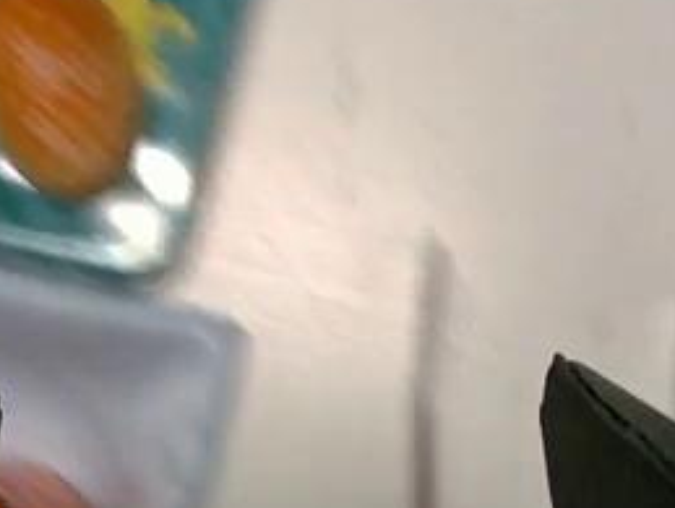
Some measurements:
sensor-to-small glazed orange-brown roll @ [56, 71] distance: 0.338 meters
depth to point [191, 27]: 0.385 meters
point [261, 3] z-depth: 0.389 meters
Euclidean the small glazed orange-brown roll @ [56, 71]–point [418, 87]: 0.134 meters
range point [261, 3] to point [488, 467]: 0.193 meters
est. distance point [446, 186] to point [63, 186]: 0.139 meters
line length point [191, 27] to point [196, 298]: 0.102 meters
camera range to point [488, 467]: 0.370 meters
